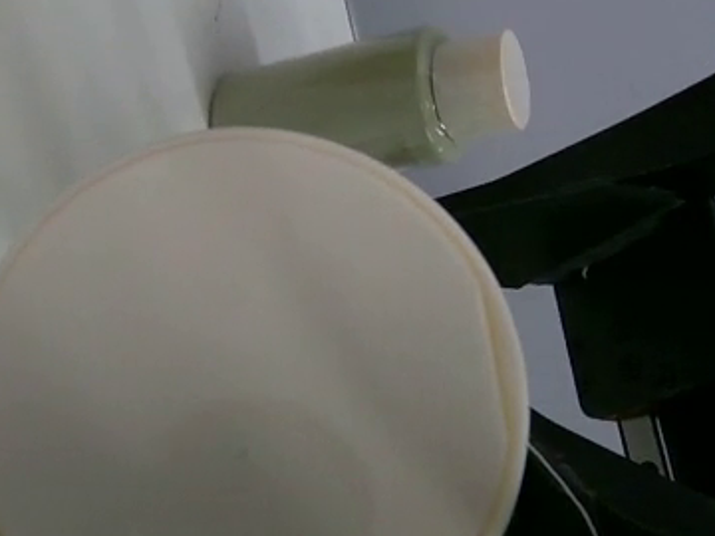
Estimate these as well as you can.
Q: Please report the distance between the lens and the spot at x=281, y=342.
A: It's 8.7 cm away.
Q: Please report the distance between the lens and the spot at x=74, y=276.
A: It's 8.8 cm away.
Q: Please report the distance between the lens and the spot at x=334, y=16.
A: It's 56.4 cm away.
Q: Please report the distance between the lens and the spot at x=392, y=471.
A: It's 8.4 cm away.
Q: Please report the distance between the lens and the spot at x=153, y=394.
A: It's 8.3 cm away.
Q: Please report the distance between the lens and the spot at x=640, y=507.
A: It's 8.2 cm away.
